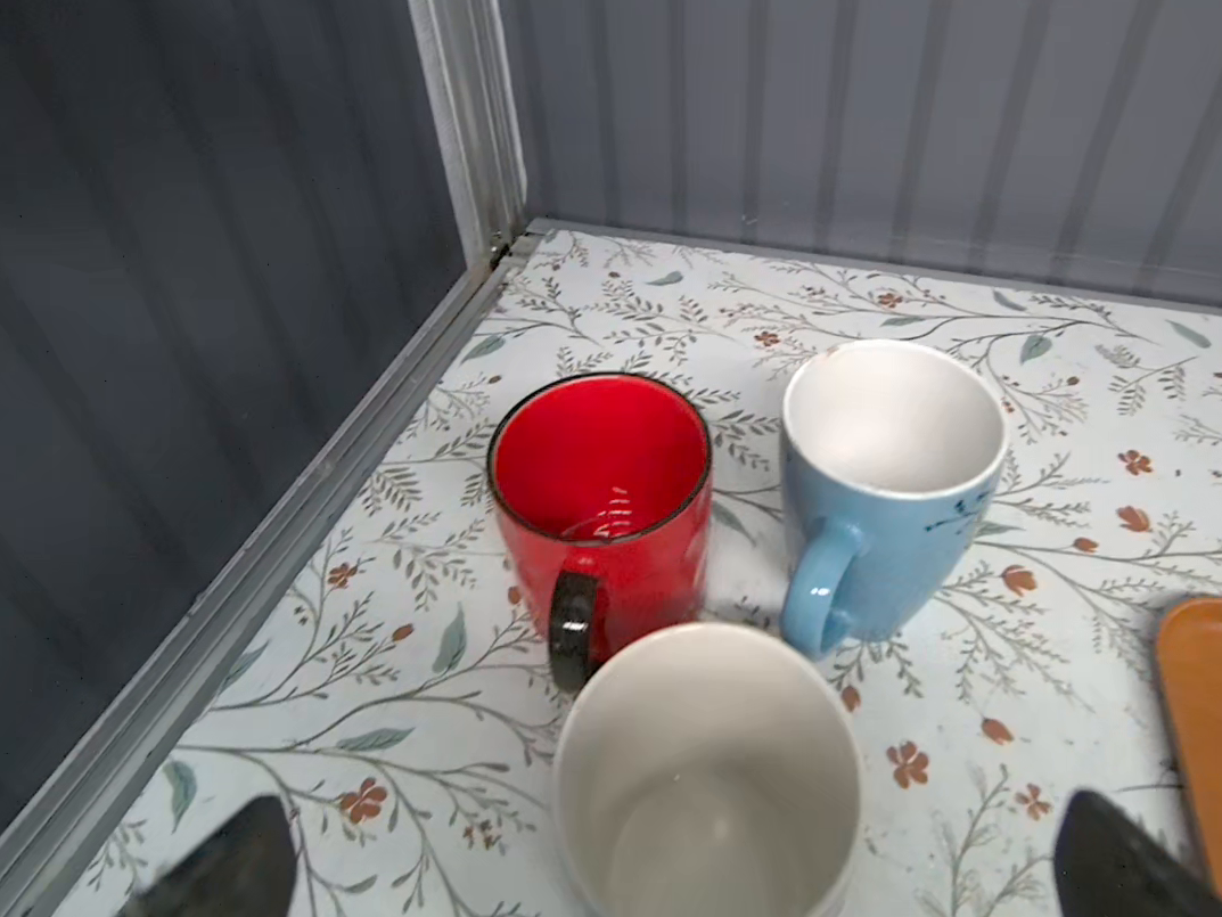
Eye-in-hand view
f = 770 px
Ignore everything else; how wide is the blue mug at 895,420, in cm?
Roughly 7.0 cm
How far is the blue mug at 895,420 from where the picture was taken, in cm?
Roughly 32.6 cm
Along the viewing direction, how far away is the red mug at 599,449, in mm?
Roughly 349 mm
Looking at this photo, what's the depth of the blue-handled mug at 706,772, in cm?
Roughly 29.3 cm
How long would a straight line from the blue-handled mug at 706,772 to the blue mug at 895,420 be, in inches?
Roughly 6.0 in
